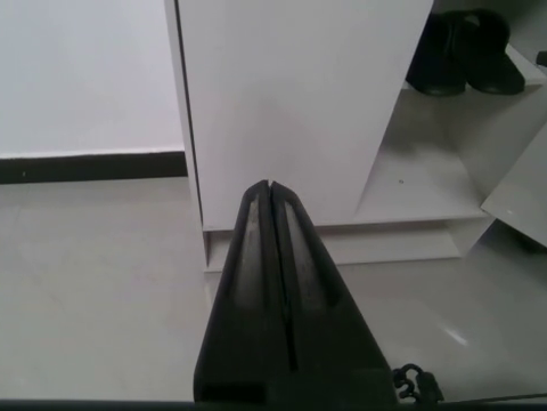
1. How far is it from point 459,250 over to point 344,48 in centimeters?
41.4
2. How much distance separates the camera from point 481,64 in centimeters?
39.7
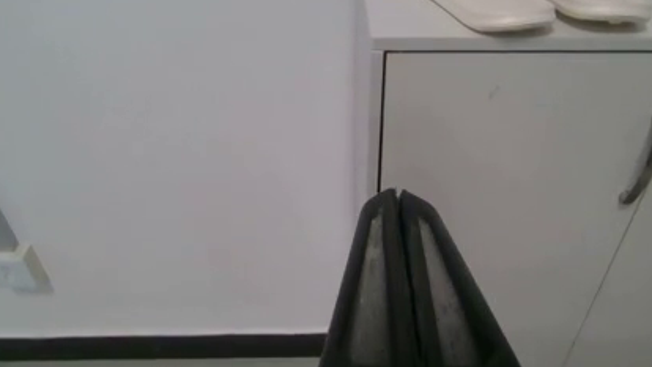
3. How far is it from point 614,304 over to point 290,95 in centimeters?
36.3
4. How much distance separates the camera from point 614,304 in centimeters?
42.0
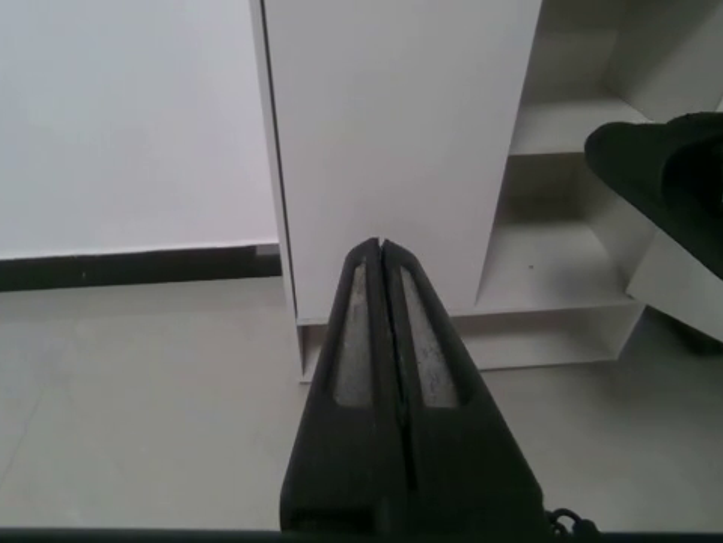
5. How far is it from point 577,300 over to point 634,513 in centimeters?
21.8
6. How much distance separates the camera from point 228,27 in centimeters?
49.9
